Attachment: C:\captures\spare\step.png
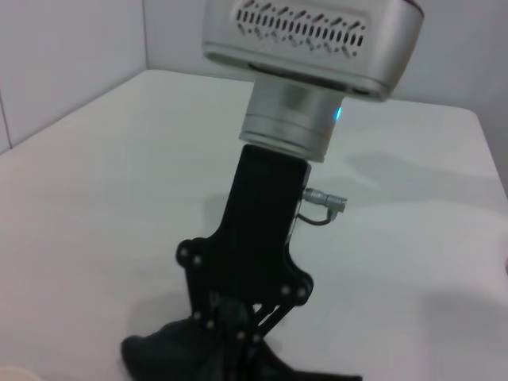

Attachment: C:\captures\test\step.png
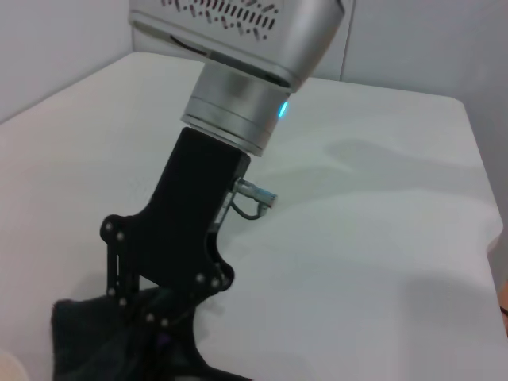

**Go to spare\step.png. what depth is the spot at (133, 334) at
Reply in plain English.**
The estimated depth of the spot at (133, 334) from the camera is 35.9 centimeters.

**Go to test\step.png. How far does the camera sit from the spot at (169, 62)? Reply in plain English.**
The spot at (169, 62) sits 87.2 centimeters from the camera.

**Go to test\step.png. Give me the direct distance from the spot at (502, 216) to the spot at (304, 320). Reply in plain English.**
The straight-line distance between the spot at (502, 216) and the spot at (304, 320) is 66.0 centimeters.

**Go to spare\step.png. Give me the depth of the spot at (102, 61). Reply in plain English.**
From the lens, the spot at (102, 61) is about 76.5 centimeters away.

